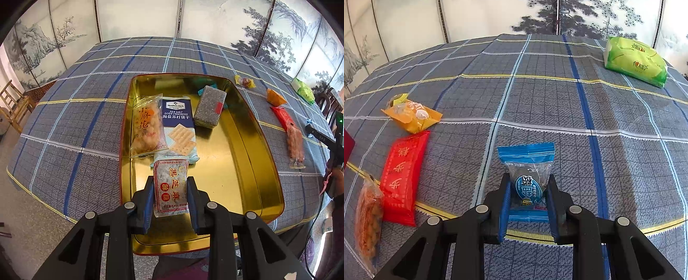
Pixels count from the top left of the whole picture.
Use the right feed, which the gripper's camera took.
Query: At what distance from the camera does the spot at pixel (617, 139) appear?
Result: 14.8 cm
Query: What is the depth value of the blue candy at (528, 176)?
Result: 10.9 cm
Query: Work out how far the spot at pixel (472, 252) is from the camera's viewpoint.
Result: 5.3 cm
Query: what depth is the spot at pixel (456, 69) at
Result: 28.8 cm
Query: Checking: how far is the spot at pixel (651, 228) from my camera right now?
Result: 8.4 cm
Query: Please report the distance between the lens and the spot at pixel (547, 156).
Result: 11.6 cm
Query: How far is the spot at pixel (651, 228) from the blue candy at (528, 176)?
Result: 11.8 cm
Query: depth of the spot at pixel (474, 13)
Result: 49.2 cm
